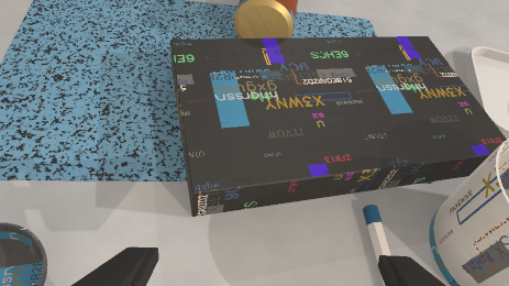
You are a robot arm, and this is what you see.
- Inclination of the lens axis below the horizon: 51 degrees
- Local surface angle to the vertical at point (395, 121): 90 degrees
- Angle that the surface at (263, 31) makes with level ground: 90 degrees
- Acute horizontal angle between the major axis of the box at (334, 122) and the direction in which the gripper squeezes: 16 degrees
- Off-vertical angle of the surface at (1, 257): 90 degrees
